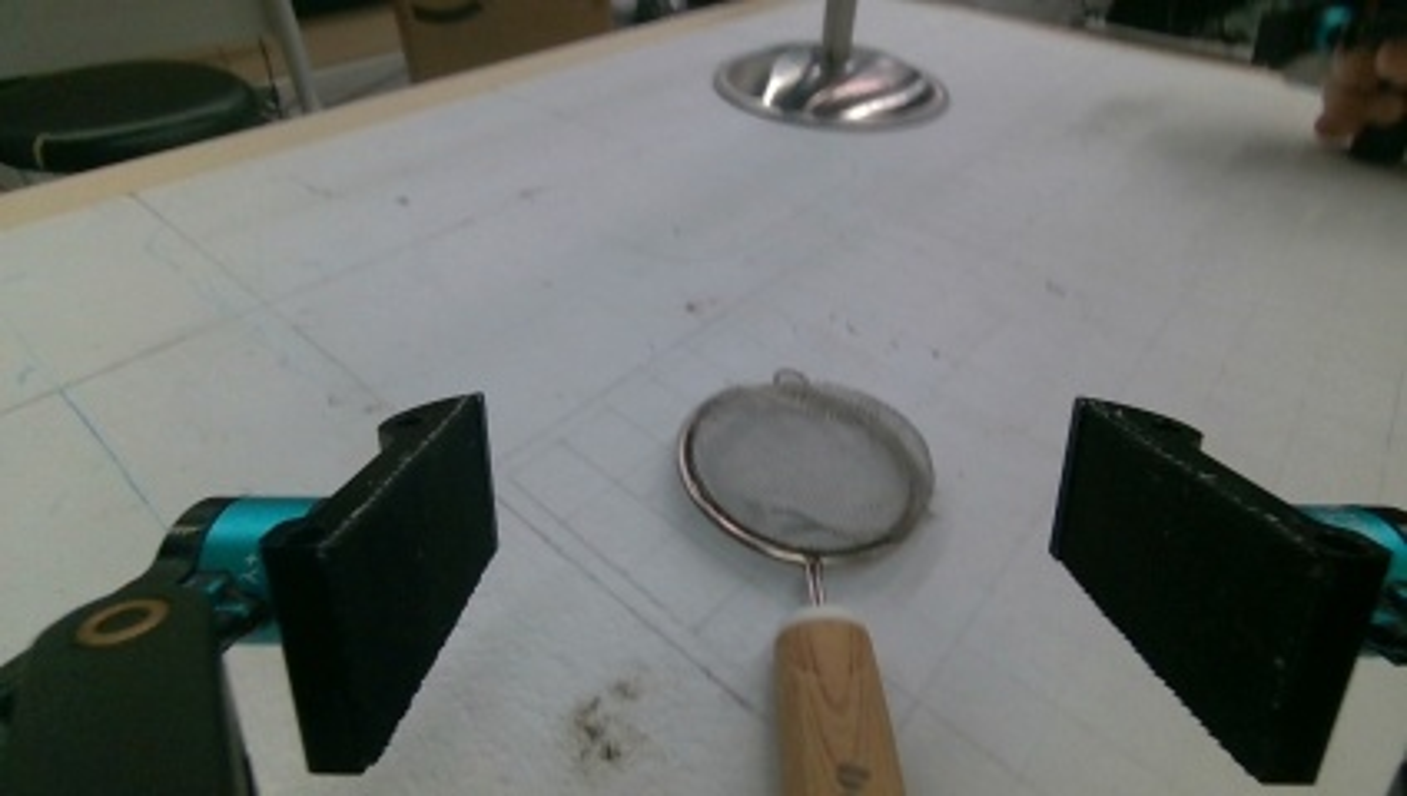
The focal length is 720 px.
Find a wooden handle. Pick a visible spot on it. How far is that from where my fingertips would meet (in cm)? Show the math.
Where the fingertips would meet: at (765, 445), depth ≈ 11.4 cm
Wooden handle: at (834, 711), depth ≈ 13.9 cm
Forward = object depth - fingertip depth = 13.9 - 11.4 = 2.5 cm
Right of the fingertips ≈ 1.6 cm
Down from the fingertips ≈ 5.3 cm
Distance = √(forward² + right² + down²) = √(2.5² + 1.6² + 5.3²) = 6.1 cm
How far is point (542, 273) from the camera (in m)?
0.287
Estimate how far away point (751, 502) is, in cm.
20.2
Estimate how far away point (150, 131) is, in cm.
89.6
